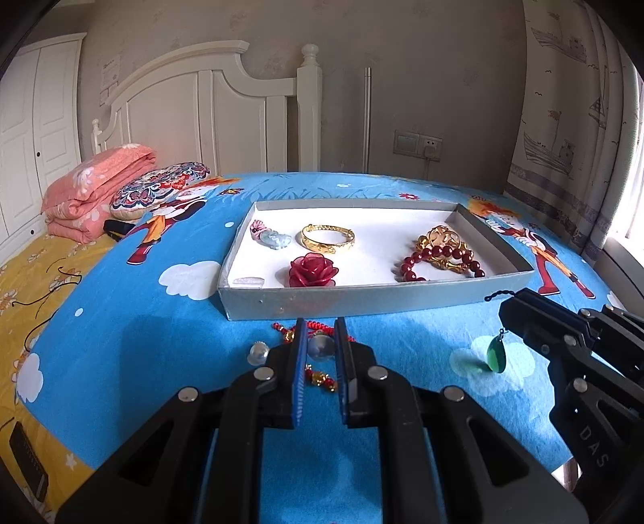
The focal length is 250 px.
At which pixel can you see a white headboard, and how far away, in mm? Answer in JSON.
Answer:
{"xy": [209, 101], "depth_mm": 768}

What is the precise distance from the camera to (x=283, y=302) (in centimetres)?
16.9

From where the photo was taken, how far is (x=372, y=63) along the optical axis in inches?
24.73

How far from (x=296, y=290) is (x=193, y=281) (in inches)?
4.67

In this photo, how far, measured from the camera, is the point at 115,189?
2.429ft

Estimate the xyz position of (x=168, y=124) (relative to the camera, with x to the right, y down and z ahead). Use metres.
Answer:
(-0.708, -0.650, 0.849)

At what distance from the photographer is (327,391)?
13.5 cm

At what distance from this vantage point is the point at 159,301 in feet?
0.63

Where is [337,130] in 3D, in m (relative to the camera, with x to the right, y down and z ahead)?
(0.059, -0.482, 0.795)

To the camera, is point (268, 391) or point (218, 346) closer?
point (268, 391)

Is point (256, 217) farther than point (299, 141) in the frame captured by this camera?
No

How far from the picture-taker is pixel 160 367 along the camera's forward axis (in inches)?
5.43

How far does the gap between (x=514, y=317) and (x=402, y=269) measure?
12.7 cm

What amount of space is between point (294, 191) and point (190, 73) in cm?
88.4

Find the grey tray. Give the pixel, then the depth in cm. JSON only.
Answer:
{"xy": [362, 300], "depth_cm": 17.4}

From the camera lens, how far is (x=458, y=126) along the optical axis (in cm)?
67.5

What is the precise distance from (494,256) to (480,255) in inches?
0.70

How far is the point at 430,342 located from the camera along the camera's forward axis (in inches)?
6.46

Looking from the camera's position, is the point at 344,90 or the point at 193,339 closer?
the point at 193,339
